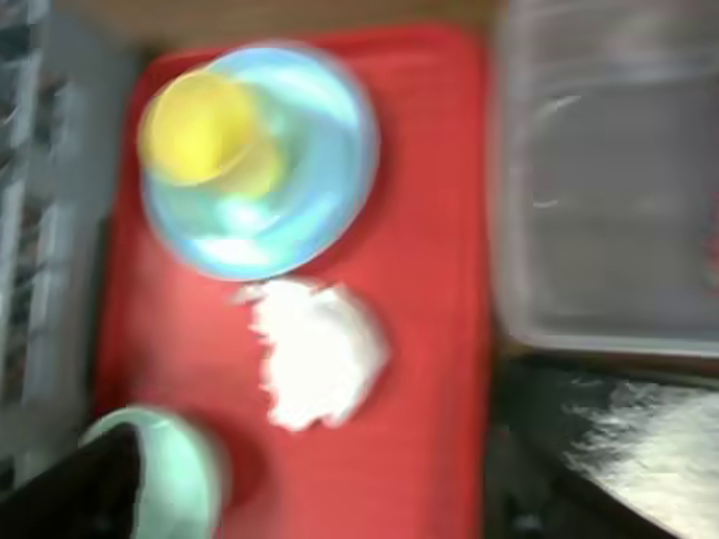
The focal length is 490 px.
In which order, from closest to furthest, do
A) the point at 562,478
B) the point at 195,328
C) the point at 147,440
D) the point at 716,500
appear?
the point at 562,478, the point at 716,500, the point at 147,440, the point at 195,328

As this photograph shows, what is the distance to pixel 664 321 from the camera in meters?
0.314

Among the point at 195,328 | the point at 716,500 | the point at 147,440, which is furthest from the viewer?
the point at 195,328

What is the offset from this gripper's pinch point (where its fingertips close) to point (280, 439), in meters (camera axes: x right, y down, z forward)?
(-0.050, 0.092, 0.264)

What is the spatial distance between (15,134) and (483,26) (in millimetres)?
346

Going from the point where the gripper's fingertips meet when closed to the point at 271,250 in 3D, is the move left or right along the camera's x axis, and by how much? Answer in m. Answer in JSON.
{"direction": "left", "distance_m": 0.057}

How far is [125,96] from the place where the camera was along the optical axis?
40.7cm

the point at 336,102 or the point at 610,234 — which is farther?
the point at 336,102

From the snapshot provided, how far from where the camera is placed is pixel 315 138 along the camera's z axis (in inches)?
14.35

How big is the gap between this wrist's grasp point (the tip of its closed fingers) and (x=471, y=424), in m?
0.251

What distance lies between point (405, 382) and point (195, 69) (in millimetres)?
314

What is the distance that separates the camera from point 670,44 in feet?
1.033

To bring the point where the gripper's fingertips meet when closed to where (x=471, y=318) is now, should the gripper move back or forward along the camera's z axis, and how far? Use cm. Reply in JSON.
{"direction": "forward", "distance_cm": 23.9}

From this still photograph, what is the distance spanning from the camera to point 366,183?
1.172 ft

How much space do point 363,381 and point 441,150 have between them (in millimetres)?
173

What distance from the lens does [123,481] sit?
0.082 meters

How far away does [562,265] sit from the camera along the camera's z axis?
330mm

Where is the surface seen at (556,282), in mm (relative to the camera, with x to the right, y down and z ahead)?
(127, 8, 330)

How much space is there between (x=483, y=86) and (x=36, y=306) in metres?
0.362

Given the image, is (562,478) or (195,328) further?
(195,328)

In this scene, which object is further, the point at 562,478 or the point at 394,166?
the point at 394,166

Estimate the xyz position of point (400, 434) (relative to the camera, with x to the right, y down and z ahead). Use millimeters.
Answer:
(28, 115, 343)

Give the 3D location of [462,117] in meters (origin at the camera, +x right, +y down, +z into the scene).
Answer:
(0.073, -0.109, 0.357)

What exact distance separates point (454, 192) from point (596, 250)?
0.323 feet

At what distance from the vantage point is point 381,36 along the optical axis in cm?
36.8

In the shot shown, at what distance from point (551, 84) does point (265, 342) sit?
0.889 ft

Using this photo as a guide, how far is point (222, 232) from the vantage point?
1.237 ft
